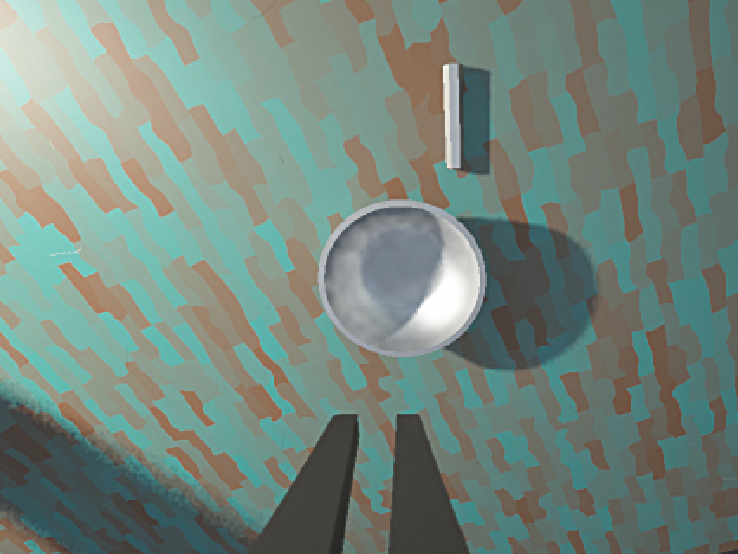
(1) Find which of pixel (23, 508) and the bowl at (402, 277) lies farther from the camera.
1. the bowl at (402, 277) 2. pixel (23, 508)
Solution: 2. pixel (23, 508)
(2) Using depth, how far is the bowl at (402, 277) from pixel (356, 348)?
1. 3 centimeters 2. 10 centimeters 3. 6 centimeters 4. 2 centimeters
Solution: 3. 6 centimeters
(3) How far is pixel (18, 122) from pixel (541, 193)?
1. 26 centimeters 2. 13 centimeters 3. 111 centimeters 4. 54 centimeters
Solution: 1. 26 centimeters
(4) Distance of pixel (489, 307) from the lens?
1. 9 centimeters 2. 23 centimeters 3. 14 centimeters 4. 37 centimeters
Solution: 2. 23 centimeters
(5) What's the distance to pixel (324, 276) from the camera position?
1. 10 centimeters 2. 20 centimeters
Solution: 2. 20 centimeters
